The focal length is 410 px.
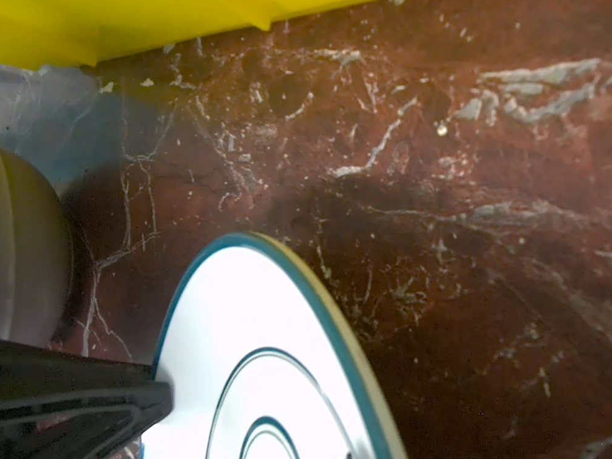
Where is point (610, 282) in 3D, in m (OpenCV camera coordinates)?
(0.067, 0.011, 0.079)

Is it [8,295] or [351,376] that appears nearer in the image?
[351,376]

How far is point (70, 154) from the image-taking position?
1.089 ft

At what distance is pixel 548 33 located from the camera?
91 mm

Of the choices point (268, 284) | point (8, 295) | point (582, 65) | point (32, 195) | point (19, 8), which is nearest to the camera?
point (582, 65)

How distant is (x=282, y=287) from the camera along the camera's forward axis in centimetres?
12.7

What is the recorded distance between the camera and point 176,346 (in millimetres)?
191

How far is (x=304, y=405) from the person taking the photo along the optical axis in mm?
128

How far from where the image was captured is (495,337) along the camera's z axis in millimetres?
99

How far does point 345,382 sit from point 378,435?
0.53 inches

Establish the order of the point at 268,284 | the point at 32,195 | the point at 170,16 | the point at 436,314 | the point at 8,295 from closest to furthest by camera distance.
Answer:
the point at 436,314 < the point at 268,284 < the point at 170,16 < the point at 8,295 < the point at 32,195

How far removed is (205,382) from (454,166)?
0.426ft

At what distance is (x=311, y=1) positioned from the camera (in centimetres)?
14.0

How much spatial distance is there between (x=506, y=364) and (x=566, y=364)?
0.015 m

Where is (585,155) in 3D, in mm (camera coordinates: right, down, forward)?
(64, -16, 84)

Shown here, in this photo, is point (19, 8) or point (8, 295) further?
point (8, 295)

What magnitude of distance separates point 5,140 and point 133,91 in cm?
27.0

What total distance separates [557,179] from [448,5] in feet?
0.185

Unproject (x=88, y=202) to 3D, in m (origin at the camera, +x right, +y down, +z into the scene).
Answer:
(-0.136, -0.015, 0.307)

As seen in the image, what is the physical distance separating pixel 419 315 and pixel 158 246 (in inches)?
6.30

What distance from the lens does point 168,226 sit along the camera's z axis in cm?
22.7

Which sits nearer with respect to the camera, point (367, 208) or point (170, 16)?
point (367, 208)

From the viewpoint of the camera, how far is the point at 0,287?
0.265 m
